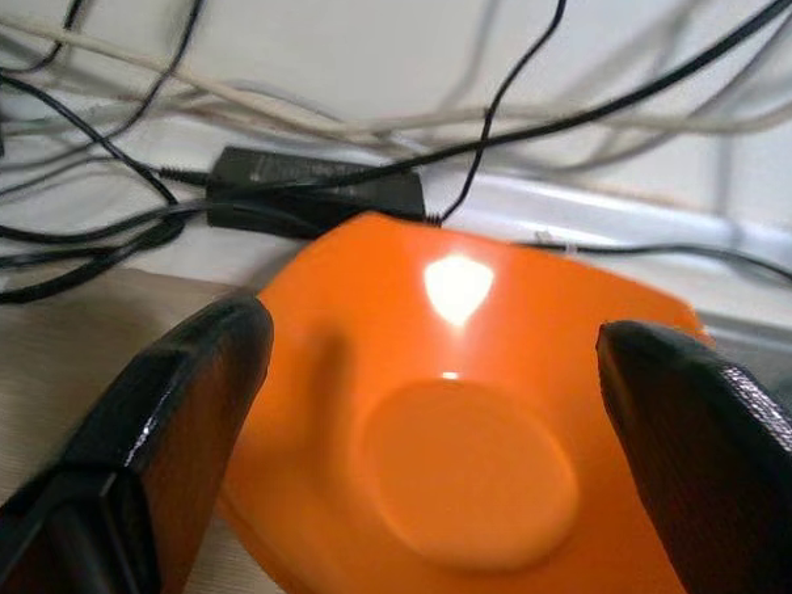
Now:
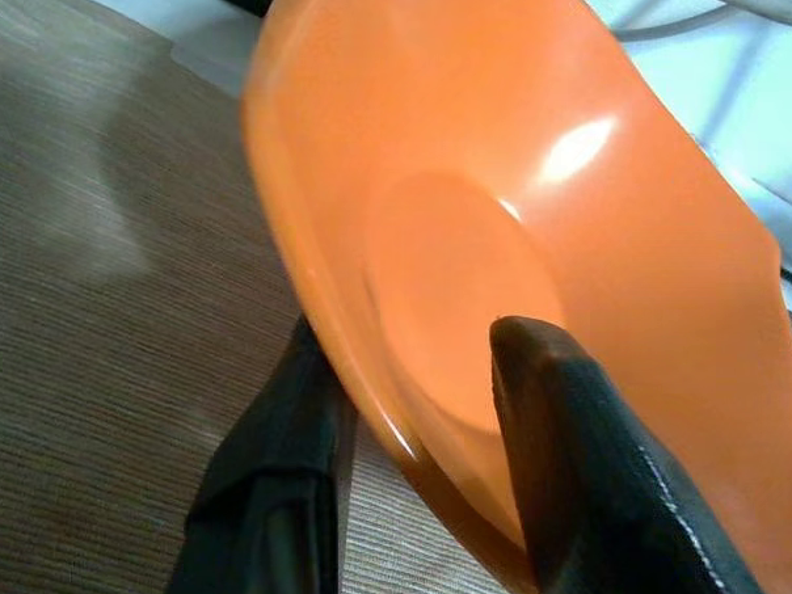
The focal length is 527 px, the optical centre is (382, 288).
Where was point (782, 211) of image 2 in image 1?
out of view
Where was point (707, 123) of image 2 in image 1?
[706, 203]
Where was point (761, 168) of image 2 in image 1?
[776, 223]
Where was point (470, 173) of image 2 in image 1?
[487, 335]
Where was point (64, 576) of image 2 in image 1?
out of view
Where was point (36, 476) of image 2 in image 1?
out of view
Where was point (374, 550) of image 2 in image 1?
out of view
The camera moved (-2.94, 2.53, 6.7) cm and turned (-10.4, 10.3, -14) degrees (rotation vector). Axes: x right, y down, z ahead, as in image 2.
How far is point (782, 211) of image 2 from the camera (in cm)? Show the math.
In image 1: out of view, so can't triangulate
Depth: about 37.7 cm
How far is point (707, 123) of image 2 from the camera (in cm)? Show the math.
In image 1: (706, 203)
Lens distortion: small
Corrected for the turn = (706, 203) rotated by (10.4, -10.3, 14) degrees = (617, 181)
Shift in x = 617 - 707 = -90 px
Pixels from centre = 617 - 382 = 235 px
Depth = (focal length * move right - pixels from centre * move ahead) / shift = (527 * (-2.94) - 235 * 6.7) / (-90) = (-1549.38 - 1574.5) / (-90) = -3123.88 / (-90) = 34.7 cm
